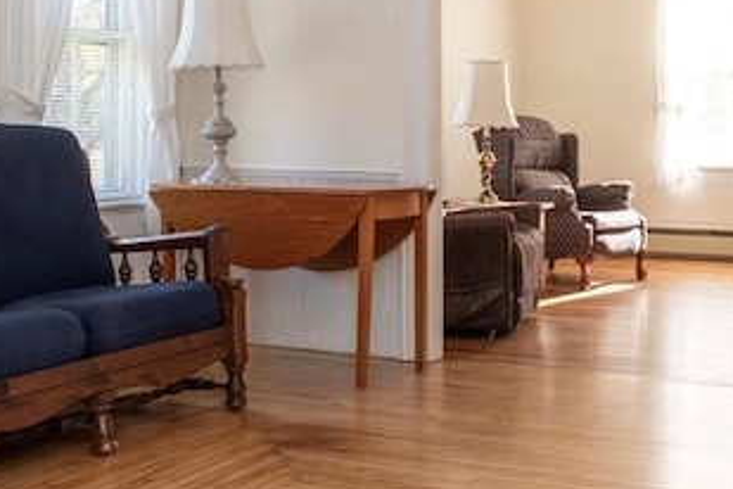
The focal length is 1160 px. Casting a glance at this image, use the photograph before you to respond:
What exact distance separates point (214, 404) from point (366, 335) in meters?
0.57

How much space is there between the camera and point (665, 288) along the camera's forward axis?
258 inches

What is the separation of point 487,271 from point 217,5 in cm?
164

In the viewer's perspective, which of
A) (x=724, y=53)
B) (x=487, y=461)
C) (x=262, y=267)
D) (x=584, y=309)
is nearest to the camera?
(x=487, y=461)

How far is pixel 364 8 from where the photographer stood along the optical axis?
465 cm

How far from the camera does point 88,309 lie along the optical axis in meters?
3.35

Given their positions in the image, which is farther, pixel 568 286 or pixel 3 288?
pixel 568 286

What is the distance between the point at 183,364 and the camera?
365cm

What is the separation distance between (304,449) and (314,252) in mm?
949

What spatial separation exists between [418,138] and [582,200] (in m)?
2.68

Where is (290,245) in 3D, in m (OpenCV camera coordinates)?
(-0.27, 0.00, 4.20)

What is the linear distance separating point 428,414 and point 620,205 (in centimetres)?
350

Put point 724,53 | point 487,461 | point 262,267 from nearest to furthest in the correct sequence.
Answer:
point 487,461 → point 262,267 → point 724,53

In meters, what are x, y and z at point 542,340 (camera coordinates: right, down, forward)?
(0.76, 0.42, 5.02)

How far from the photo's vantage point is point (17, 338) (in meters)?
3.10

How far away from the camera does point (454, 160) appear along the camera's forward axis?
7.45 meters

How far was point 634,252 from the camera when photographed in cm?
692

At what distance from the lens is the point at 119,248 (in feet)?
12.8

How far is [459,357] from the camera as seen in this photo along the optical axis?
473 cm

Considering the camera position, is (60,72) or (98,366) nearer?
(98,366)

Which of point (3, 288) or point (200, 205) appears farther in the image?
point (200, 205)

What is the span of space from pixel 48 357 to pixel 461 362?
1.90 m

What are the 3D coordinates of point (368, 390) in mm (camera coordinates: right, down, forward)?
(12, 508, 4133)
